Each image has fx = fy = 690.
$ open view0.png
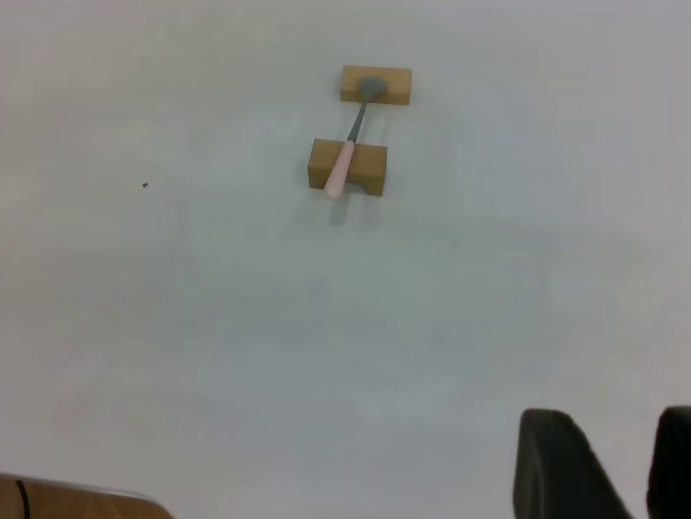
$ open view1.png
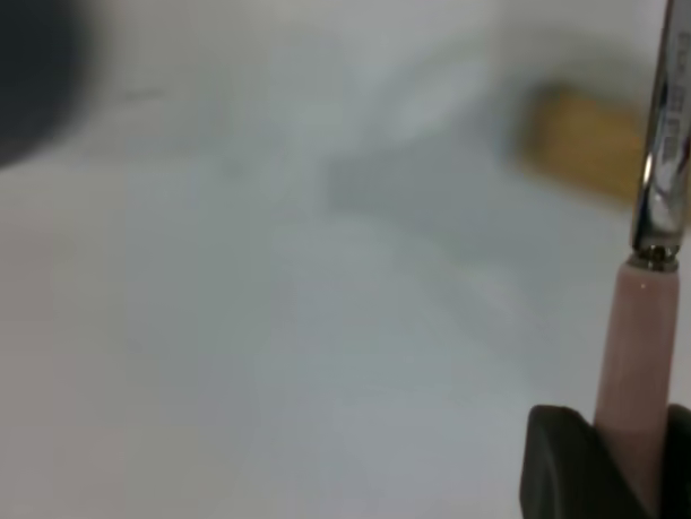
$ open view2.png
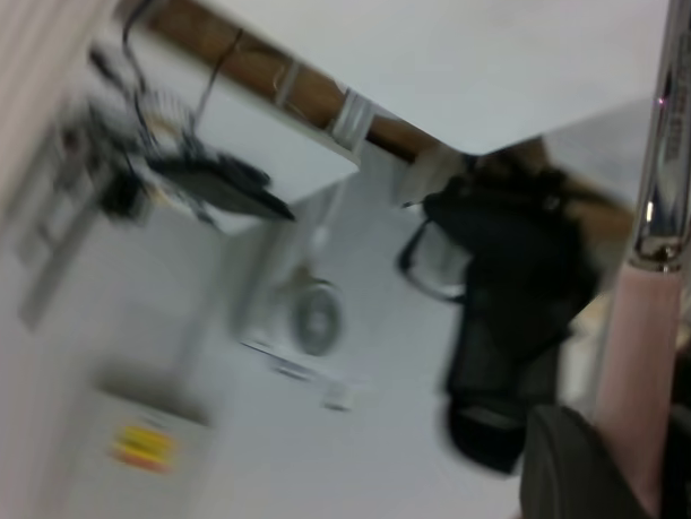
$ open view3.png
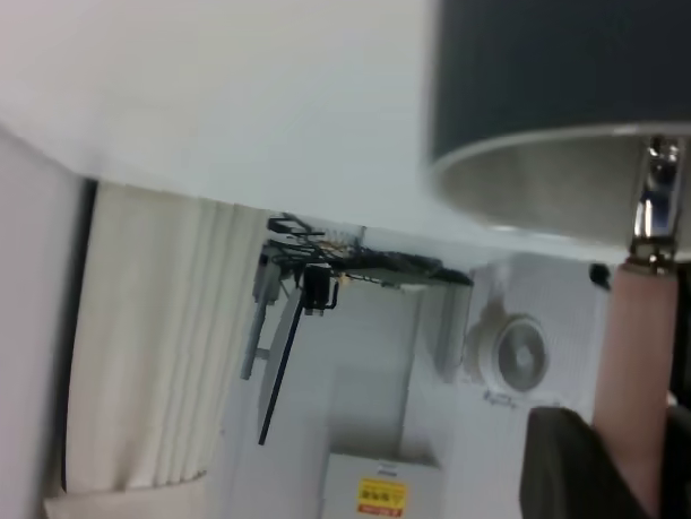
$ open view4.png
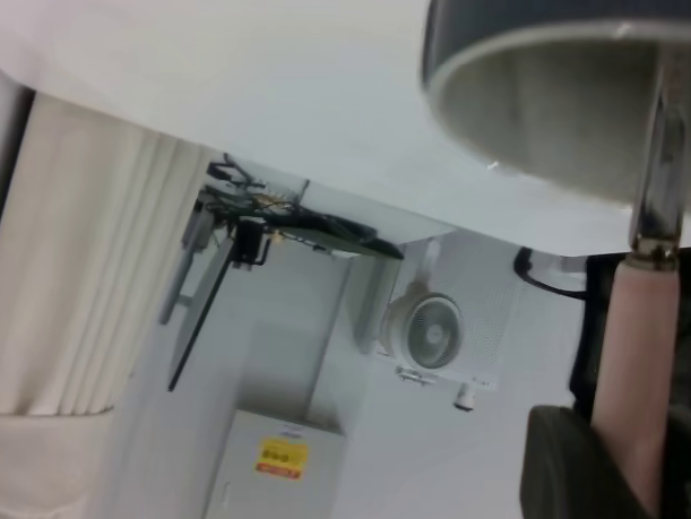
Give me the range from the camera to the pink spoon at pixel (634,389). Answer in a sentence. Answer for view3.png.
Its depth is about 121 millimeters.
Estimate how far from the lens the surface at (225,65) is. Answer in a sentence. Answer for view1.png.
I'd estimate 245 millimeters.
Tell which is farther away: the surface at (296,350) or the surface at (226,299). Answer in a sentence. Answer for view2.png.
The surface at (226,299) is deeper.
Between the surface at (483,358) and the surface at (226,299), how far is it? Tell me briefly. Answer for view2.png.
About 1204 millimeters.
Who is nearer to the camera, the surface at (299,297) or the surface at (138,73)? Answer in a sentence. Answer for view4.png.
The surface at (138,73) is closest.
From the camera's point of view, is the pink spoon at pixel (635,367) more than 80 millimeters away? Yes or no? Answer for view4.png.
yes
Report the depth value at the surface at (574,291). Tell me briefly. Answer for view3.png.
Close to 2911 millimeters.
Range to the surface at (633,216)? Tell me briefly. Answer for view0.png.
Estimated at 550 millimeters.
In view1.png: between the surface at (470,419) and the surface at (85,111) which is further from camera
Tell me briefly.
The surface at (470,419), by depth.
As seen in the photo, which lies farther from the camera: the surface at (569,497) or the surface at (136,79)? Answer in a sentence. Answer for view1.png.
I think the surface at (136,79).
